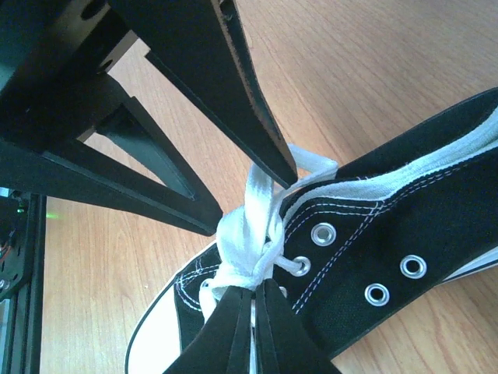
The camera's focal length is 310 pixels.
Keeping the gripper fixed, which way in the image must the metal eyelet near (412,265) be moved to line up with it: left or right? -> left
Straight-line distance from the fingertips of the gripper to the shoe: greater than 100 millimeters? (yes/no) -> no
